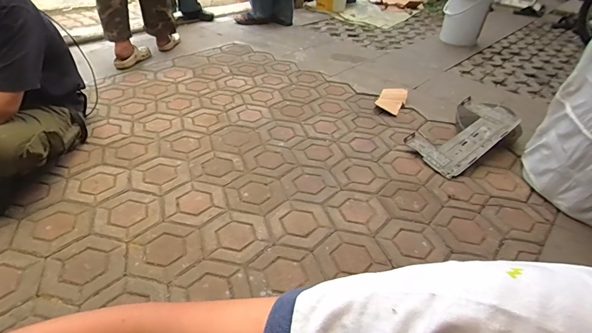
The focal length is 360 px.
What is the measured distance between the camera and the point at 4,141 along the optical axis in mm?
970

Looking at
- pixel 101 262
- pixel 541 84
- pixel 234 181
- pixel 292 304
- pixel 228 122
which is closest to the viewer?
pixel 292 304

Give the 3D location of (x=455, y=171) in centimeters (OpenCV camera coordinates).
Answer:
(60.2, 1.9, 134.4)

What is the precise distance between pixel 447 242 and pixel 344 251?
31.8cm

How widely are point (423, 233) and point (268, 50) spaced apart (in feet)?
5.497

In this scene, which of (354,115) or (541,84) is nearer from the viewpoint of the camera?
(354,115)

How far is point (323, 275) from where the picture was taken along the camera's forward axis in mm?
959

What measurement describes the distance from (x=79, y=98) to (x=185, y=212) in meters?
0.749

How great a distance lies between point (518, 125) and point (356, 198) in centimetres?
81.7

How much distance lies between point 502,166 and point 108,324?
1.489 m

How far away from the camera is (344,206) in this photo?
1.188 meters

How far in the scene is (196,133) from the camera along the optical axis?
1506 millimetres

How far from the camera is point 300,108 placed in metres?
1.727

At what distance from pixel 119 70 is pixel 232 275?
1.547m

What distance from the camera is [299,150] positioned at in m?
1.446

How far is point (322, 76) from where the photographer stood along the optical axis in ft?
6.815

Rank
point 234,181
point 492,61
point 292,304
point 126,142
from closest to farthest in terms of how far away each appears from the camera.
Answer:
point 292,304 < point 234,181 < point 126,142 < point 492,61

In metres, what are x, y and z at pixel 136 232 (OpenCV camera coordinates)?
(-0.469, 0.194, 1.049)

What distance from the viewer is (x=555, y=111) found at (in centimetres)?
124.1

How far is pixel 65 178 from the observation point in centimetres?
122.7

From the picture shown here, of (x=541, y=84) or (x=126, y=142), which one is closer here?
(x=126, y=142)

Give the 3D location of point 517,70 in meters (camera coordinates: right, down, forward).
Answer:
(1.414, -0.611, 2.272)
